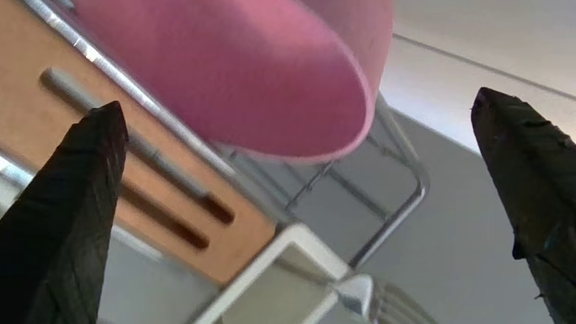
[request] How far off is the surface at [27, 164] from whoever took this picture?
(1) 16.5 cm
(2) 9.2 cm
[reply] (1)
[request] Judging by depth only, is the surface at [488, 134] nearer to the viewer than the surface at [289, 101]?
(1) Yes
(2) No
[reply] (1)
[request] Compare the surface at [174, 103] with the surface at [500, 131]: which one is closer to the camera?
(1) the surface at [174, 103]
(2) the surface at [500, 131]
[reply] (2)
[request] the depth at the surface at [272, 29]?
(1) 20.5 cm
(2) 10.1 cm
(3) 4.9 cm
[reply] (1)
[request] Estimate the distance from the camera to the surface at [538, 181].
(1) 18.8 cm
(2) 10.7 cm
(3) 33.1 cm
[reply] (2)
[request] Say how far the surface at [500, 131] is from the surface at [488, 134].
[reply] 0.8 cm
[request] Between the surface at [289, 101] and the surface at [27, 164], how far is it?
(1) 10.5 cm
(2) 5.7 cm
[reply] (1)
